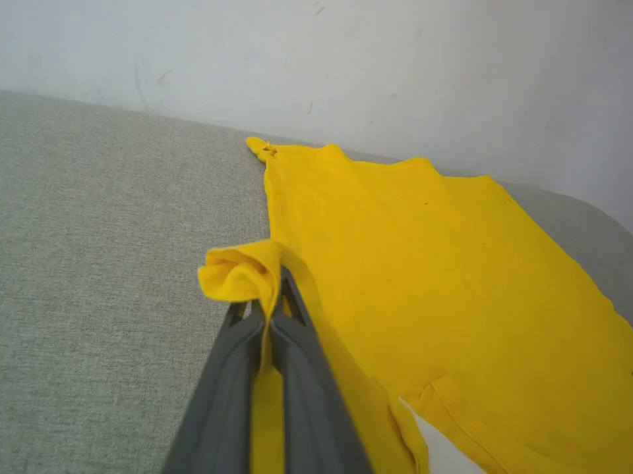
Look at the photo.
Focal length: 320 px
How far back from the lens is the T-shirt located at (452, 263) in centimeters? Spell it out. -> thirty-one centimetres
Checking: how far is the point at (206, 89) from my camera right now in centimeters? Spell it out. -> forty-eight centimetres
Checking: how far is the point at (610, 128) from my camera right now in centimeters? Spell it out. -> sixty-four centimetres
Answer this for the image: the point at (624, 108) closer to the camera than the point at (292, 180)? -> no
